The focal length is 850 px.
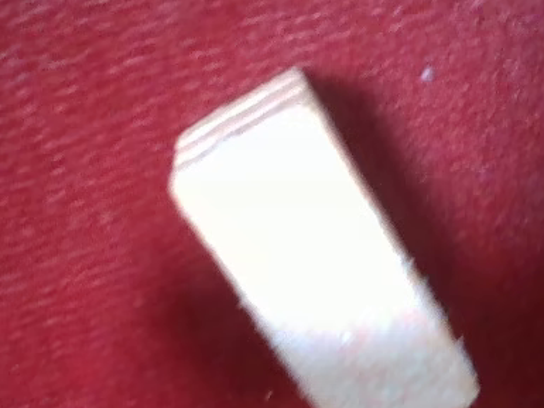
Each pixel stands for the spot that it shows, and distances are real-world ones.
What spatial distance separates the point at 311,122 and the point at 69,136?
5.6 cm

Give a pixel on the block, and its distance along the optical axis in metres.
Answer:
(320, 263), 0.143 metres

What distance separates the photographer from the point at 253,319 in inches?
7.15

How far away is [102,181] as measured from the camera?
0.172 m

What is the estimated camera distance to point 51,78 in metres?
0.165

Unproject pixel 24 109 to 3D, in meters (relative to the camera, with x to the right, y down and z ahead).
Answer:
(-0.048, -0.018, 0.167)

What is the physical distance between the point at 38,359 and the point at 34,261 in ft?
0.073

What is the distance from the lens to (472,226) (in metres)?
0.178

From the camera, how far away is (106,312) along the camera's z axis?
180mm

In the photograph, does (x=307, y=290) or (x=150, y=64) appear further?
(x=150, y=64)

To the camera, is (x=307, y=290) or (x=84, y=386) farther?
(x=84, y=386)

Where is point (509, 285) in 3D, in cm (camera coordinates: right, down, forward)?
(5.1, 1.7, 18.2)

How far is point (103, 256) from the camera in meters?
0.176

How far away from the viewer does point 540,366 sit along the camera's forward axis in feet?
0.618

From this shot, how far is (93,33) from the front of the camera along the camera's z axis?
16.3 centimetres

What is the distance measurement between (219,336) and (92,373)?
29mm
